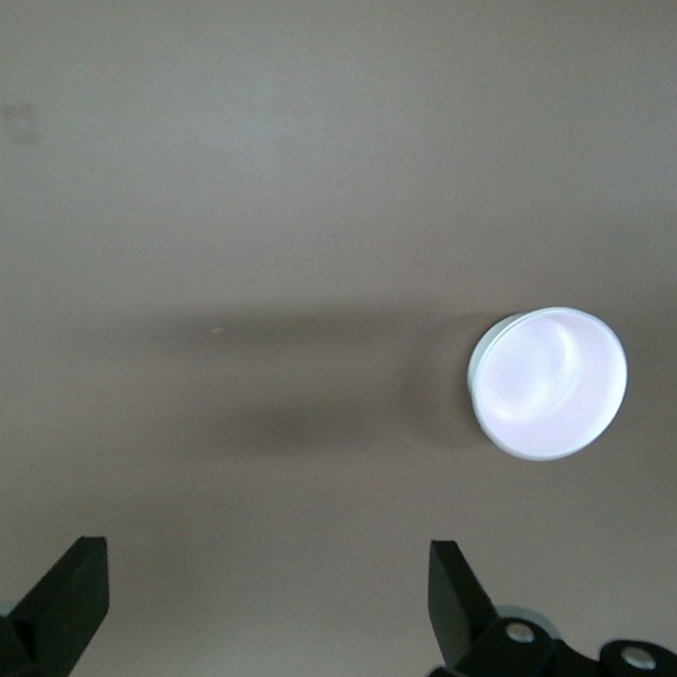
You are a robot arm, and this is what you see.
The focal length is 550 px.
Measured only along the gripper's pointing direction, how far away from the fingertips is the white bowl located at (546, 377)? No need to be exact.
about 12 in
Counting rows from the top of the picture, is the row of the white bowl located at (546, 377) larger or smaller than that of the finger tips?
smaller
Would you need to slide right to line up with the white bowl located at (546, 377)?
yes
